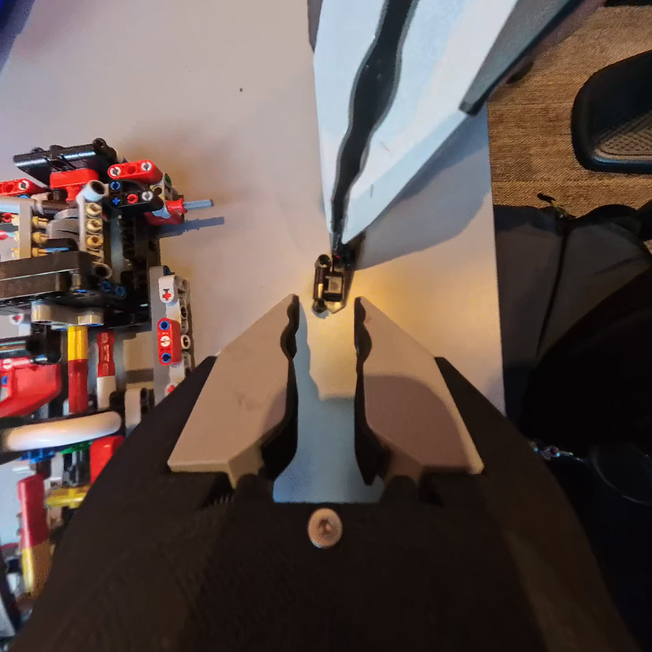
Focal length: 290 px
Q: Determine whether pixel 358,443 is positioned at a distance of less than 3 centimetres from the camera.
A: No
